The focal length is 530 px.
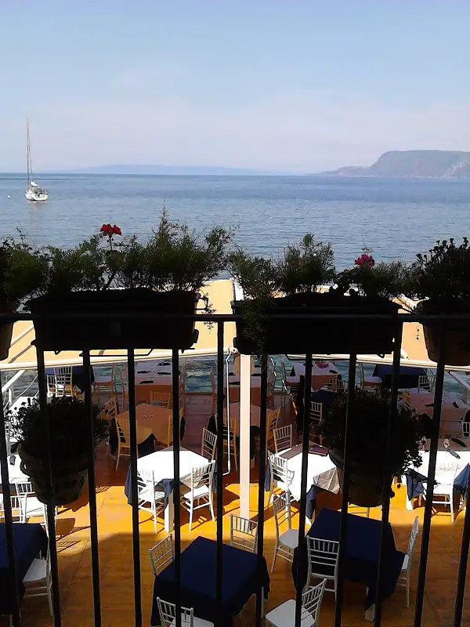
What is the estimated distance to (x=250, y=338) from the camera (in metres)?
1.62

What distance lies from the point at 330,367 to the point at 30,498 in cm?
531

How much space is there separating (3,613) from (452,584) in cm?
366

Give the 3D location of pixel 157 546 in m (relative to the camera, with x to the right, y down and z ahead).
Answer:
(-0.63, 1.88, 4.25)

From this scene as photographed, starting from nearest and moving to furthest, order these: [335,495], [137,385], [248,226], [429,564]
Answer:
[429,564] < [335,495] < [137,385] < [248,226]

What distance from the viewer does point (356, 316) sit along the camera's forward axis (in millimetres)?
1518

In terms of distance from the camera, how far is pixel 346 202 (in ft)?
185

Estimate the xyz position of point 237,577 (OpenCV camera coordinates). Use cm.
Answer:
(2, 200, 398)

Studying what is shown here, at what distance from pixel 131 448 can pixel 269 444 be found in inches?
227

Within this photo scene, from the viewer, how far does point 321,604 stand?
4.50m

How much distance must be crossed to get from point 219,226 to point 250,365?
3.31 metres

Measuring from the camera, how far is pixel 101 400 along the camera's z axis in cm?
886

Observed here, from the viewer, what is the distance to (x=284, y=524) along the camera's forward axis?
18.1 ft

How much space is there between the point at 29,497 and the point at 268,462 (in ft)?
8.37

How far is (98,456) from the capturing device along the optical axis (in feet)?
22.6

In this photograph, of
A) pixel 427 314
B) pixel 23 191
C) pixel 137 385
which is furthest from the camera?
pixel 23 191

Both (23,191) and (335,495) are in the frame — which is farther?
(23,191)

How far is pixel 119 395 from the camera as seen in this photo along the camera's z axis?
917cm

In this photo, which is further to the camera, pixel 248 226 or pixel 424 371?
pixel 248 226

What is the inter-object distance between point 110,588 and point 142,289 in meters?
3.68

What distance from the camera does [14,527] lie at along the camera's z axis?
4.27m

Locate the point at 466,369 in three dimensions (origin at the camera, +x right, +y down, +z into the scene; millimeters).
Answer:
(3232, 782, 7332)

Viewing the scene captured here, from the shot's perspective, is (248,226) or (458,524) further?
(248,226)
